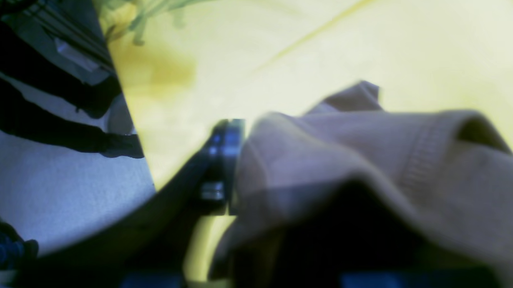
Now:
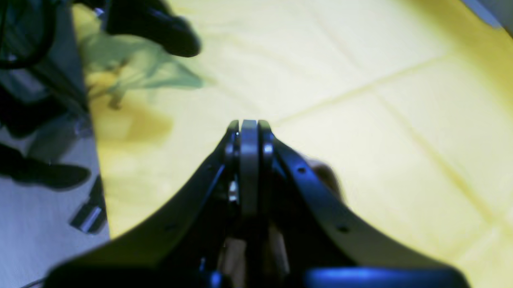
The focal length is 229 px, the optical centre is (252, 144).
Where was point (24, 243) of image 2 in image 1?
[123, 202]
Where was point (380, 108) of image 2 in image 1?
out of view
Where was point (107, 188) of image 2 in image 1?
[143, 141]
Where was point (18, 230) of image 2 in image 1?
[117, 193]
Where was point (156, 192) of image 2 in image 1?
[191, 139]
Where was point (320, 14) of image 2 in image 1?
out of view
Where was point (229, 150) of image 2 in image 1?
on the gripper
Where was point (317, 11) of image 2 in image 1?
out of view
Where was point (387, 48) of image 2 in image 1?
out of view
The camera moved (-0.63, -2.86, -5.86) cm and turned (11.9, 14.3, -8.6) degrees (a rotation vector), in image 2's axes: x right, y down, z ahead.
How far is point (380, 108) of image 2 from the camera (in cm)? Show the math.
Same point in image 1: out of view, so can't triangulate
Depth by eye: about 33.0 cm
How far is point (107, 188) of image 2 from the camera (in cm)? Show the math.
Same point in image 1: (143, 141)
Lens distortion: small
Without the rotation = (143, 141) rotated by (-11.9, -14.3, 8.6) degrees = (58, 168)
Shift in x = 58 - 107 = -49 px
Pixels from centre = 58 - 252 = -194 px
Depth = (focal length * move right - pixels from centre * move ahead) / shift = (229 * (-0.63) - (-194) * (-5.86)) / (-49) = (-144.27 - 1136.84) / (-49) = -1281.11 / (-49) = 26.1 cm
